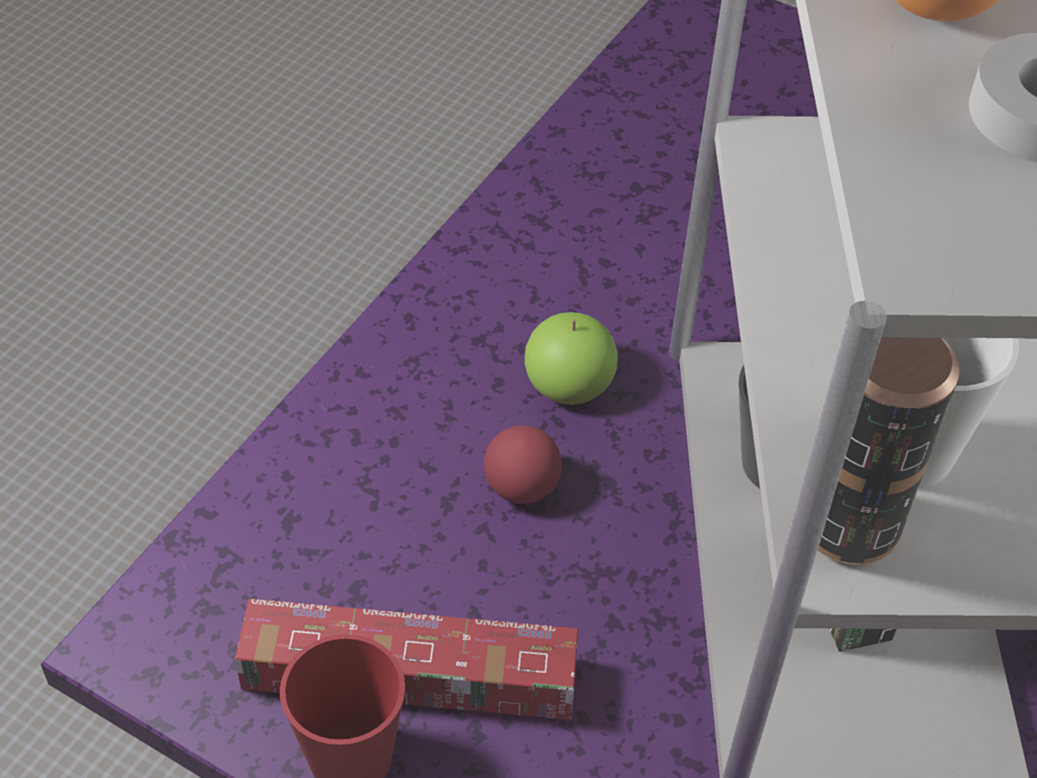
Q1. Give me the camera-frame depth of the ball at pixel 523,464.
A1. 109.0 centimetres

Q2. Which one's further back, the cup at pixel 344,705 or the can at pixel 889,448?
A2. the cup

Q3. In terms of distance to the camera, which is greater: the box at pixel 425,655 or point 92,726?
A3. point 92,726

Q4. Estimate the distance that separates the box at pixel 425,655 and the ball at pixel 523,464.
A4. 15.5 centimetres

